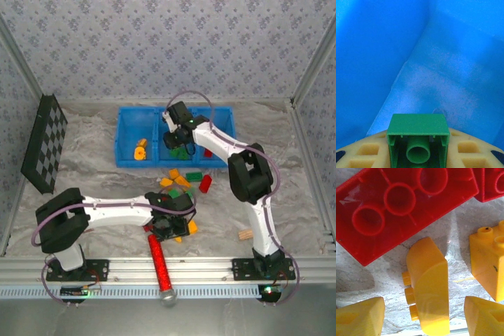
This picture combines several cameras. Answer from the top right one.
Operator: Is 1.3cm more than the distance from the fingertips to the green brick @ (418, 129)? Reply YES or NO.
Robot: NO.
